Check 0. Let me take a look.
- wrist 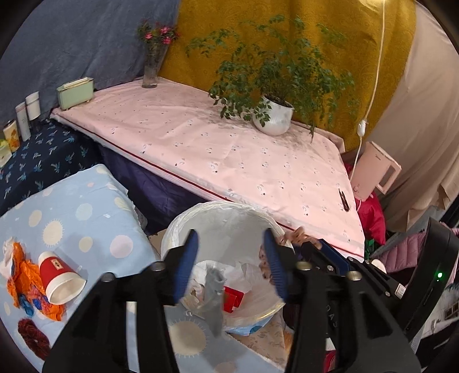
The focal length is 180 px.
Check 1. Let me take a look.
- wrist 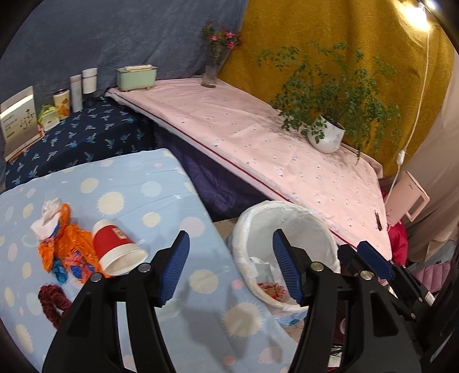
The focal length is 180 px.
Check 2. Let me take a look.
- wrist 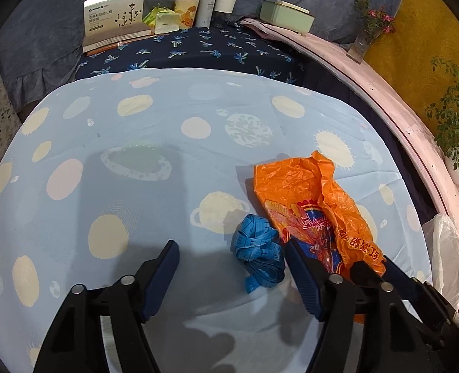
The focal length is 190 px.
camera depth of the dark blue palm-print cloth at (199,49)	38.1 cm
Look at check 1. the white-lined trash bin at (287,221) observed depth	43.5 cm
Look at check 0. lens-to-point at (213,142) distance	52.9 cm
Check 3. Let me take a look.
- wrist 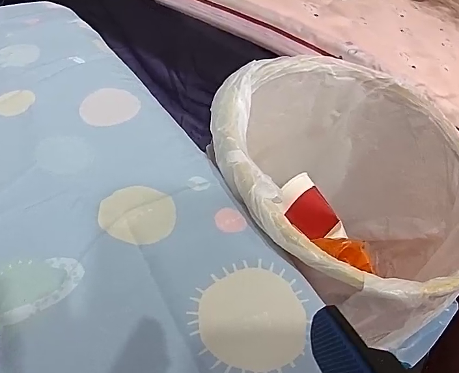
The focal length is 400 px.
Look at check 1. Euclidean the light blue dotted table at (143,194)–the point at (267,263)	41.1 cm
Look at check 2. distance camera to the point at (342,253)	12.7 cm
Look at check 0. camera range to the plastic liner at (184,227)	32.3 cm
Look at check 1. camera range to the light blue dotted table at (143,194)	34.4 cm
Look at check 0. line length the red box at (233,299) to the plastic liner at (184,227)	21.9 cm
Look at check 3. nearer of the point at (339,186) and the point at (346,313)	the point at (346,313)
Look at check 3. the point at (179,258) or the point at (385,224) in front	the point at (179,258)
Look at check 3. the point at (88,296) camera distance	19.5 cm
